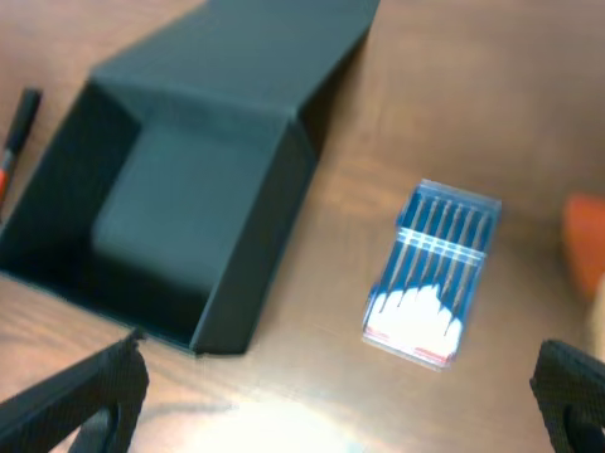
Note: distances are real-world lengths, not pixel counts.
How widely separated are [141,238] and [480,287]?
301 mm

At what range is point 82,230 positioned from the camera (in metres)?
0.397

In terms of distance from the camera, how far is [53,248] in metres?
0.373

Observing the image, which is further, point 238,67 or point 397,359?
point 238,67

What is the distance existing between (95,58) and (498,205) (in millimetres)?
470

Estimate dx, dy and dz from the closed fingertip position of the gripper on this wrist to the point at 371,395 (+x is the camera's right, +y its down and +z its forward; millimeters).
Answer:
(44, 92, 208)

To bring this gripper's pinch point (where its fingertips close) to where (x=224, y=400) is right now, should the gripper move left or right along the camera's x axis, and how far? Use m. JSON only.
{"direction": "left", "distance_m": 0.068}

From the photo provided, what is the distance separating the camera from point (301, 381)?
12.55 inches

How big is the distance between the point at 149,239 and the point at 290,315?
6.03 inches

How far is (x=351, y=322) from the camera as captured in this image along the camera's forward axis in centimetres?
32.4

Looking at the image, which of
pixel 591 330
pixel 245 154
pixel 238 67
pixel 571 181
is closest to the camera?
pixel 591 330

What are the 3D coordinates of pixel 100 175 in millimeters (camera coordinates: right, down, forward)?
(-188, -48, 397)

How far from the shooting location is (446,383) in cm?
29.2

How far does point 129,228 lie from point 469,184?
31.2 centimetres

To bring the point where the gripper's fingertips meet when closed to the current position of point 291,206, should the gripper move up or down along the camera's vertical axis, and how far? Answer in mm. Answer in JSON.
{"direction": "up", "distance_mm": 51}

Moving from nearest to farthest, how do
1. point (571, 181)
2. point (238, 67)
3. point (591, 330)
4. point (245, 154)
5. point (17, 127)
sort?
point (591, 330), point (571, 181), point (238, 67), point (245, 154), point (17, 127)

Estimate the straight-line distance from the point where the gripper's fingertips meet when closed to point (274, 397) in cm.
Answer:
24.8

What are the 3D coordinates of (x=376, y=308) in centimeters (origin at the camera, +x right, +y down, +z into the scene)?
(5.9, 6.6, 32.1)

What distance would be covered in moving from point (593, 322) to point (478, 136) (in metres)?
0.173

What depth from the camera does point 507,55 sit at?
1.187 ft

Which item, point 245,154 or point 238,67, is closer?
point 238,67

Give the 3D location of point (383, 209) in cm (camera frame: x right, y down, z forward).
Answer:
(7.0, -1.5, 34.6)

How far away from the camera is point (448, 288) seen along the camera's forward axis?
0.312 meters

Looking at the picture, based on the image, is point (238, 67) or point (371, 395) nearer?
point (371, 395)

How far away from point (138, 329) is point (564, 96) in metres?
0.388

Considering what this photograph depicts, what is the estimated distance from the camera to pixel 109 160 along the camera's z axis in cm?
40.1

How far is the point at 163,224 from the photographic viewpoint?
39.1cm
